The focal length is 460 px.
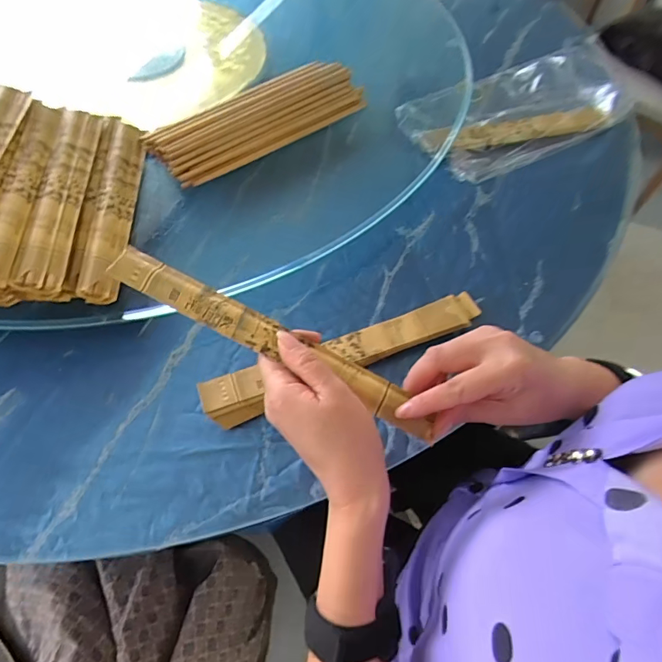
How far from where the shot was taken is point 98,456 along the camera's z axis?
40.0 centimetres

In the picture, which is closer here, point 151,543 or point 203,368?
point 151,543

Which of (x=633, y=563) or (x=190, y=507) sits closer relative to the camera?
(x=633, y=563)

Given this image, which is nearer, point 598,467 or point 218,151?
point 598,467

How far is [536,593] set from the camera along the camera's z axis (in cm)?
21.9

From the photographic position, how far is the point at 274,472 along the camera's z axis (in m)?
0.393

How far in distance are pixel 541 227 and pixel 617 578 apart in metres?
0.436

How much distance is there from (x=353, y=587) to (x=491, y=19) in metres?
1.191

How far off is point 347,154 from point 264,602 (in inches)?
25.24

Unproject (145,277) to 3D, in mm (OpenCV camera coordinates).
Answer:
(-136, -39, 334)

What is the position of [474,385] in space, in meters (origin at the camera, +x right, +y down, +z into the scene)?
(0.094, 0.036, 0.301)

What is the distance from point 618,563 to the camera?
0.194 meters

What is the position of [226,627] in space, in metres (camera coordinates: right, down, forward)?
(-0.127, 0.358, 0.553)

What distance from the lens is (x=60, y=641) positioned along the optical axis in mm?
485

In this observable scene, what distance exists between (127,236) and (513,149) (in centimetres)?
48.5

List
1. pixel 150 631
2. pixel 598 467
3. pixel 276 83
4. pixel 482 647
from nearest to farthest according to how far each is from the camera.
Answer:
pixel 482 647 → pixel 598 467 → pixel 150 631 → pixel 276 83

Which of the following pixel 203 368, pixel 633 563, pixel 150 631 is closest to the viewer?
pixel 633 563

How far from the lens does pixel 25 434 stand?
1.346ft

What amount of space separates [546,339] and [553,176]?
25.2cm

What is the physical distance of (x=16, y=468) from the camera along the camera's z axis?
39.6cm

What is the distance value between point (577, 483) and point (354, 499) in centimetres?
13.0

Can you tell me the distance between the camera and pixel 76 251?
17.62 inches

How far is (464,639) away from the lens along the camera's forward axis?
247mm
